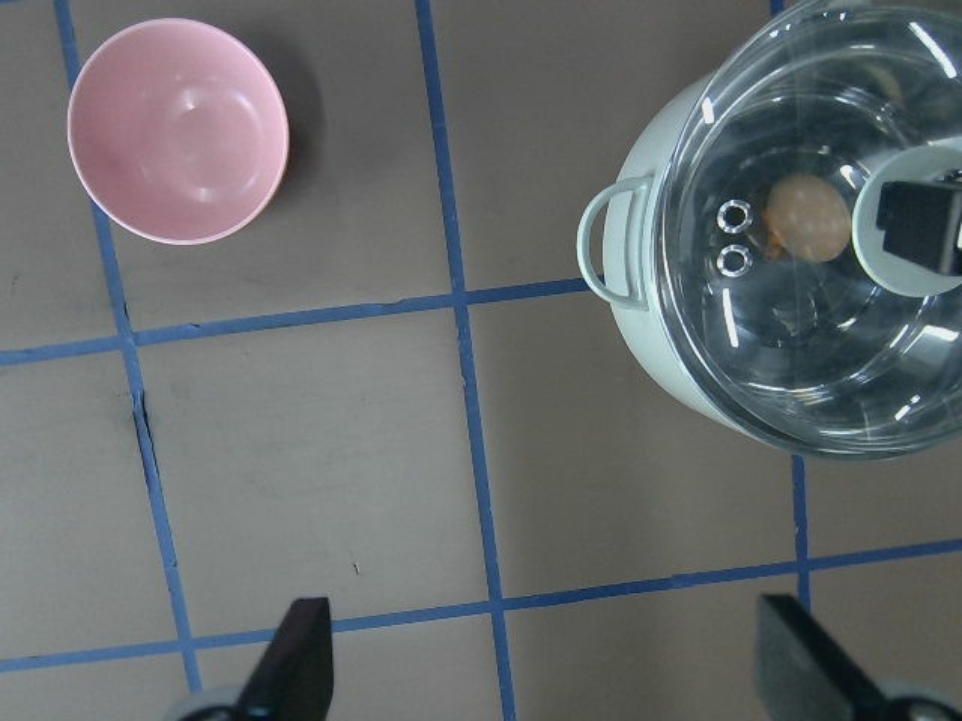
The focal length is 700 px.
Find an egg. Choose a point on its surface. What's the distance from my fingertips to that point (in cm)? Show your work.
Where the fingertips would meet: at (538, 612), depth ≈ 16.0 cm
Egg: at (806, 214), depth ≈ 42.1 cm
Ahead = object depth − fingertip depth = 42.1 − 16.0 = 26.1 cm
Right of the fingertips ≈ 18.1 cm
Down from the fingertips ≈ -14.7 cm
Total distance = √(ahead² + right² + down²) = √(26.1² + 18.1² + (-14.7)²) = 35.0 cm
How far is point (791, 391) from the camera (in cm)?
45.4
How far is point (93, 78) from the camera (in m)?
0.42
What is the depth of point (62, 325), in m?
0.50
